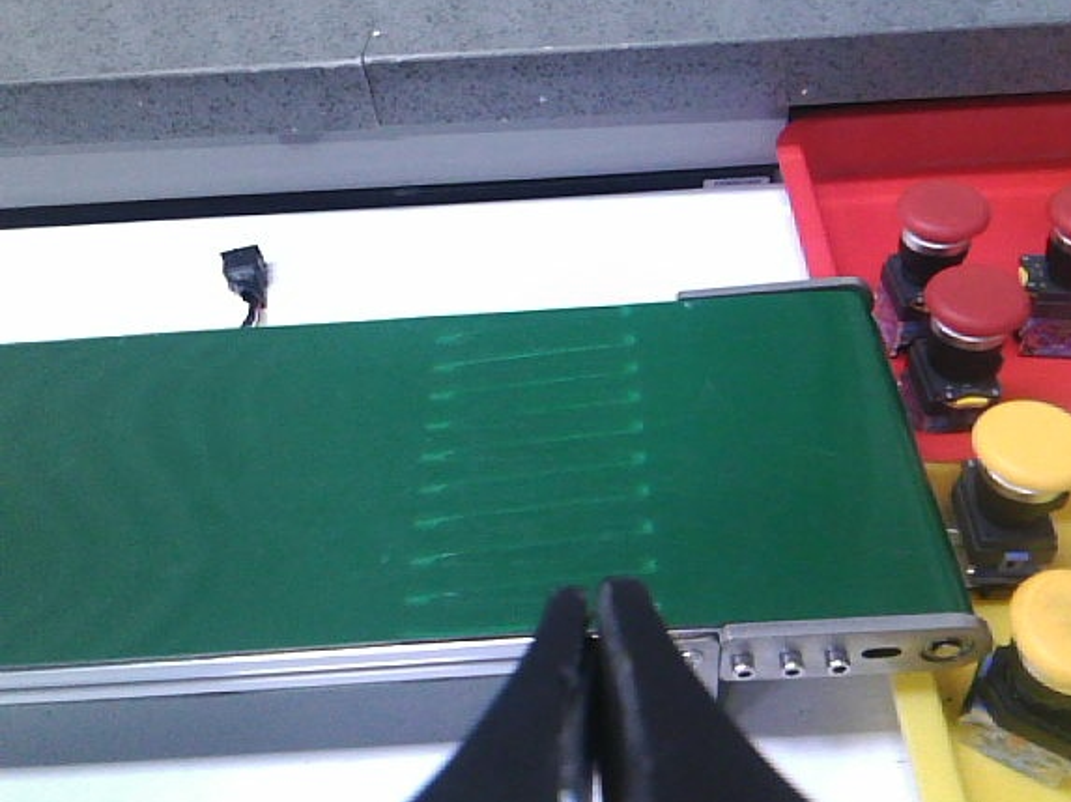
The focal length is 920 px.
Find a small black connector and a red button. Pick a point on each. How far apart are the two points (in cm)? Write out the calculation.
Small black connector: pixel (247, 275), depth ≈ 49.7 cm
Red button: pixel (978, 300), depth ≈ 35.2 cm
Gap in the image plane ≈ 33.3 cm
Depth gap = 49.7 − 35.2 = 14.5 cm
Straight-line distance = √(gap in the image plane² + depth gap²) = √(33.3² + 14.5²) = 36.3 cm
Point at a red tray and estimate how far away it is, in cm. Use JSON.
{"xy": [849, 159], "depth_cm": 52.3}
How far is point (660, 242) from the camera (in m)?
0.513
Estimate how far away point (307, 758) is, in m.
0.330
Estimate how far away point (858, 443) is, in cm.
32.1
